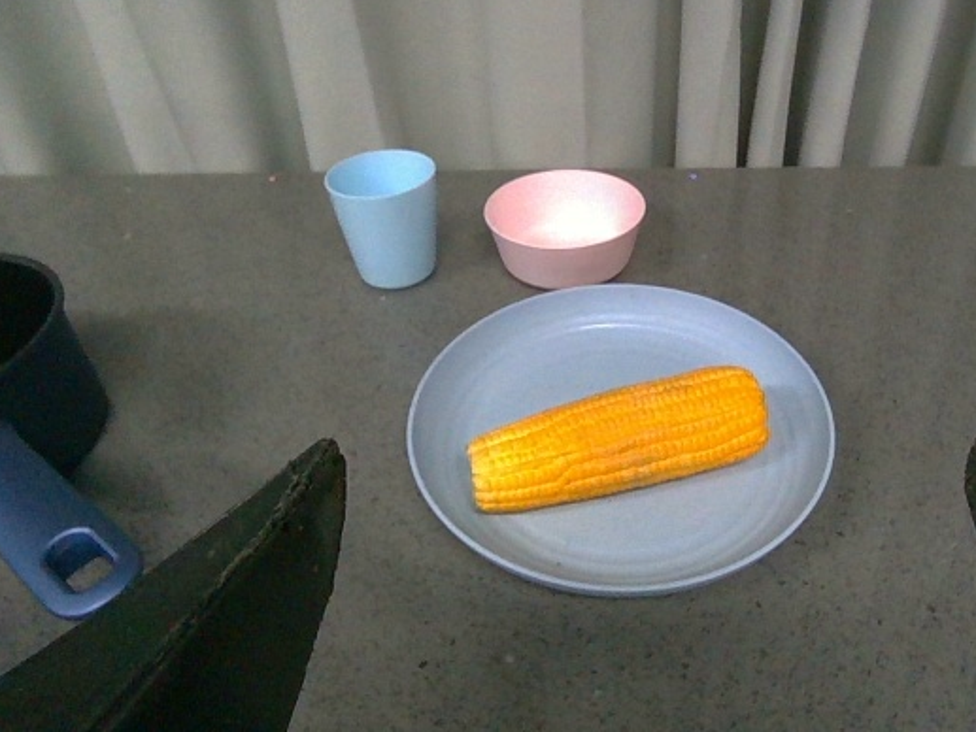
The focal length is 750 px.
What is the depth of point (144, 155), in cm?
71.5
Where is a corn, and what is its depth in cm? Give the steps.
Location: (673, 429)
Endpoints: (473, 475), (765, 406)
Size in pixels = √((765 - 473)² + (475 - 406)²) = 300 px
Real size ≈ 14.9 cm
Distance from the camera = focal length · real size / size in pixels = 750 · 14.9 / 300 = 37.2 cm
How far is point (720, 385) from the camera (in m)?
0.382
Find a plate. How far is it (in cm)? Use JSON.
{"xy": [550, 349], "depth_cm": 47.5}
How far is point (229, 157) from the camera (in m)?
0.714
